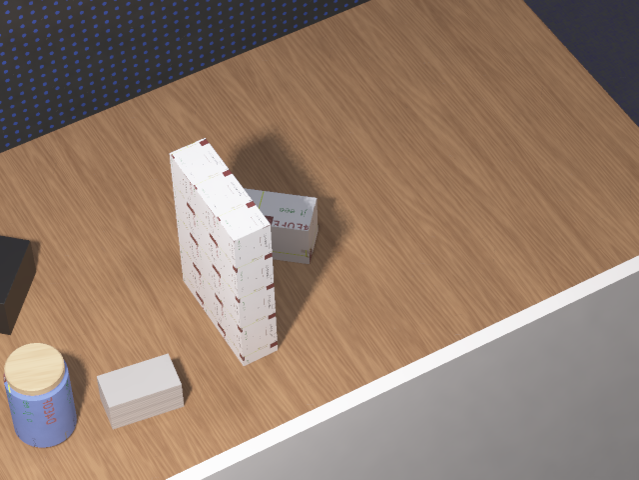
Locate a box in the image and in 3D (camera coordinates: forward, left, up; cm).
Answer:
(225, 251), at (292.1, 12.7, -1.5)

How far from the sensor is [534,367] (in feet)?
8.956

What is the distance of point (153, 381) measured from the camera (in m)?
2.999

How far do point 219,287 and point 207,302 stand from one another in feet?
0.310

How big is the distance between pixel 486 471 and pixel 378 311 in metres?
0.371

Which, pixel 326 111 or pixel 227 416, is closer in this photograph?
pixel 227 416

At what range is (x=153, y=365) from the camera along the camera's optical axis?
9.896 ft

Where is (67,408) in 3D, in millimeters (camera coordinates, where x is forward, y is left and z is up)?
(2957, 343, -229)

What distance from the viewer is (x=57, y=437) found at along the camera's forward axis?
9.775 ft

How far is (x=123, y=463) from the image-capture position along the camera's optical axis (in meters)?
2.975

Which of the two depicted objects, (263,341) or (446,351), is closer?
(446,351)

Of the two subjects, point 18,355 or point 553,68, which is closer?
point 18,355

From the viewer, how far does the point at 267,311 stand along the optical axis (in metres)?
3.015

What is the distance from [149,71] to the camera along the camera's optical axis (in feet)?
11.738

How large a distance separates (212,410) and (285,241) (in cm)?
28.9

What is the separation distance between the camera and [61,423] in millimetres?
2964

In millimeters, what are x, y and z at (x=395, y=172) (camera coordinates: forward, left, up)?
(3307, -116, 102)

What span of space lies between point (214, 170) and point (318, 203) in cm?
35.7
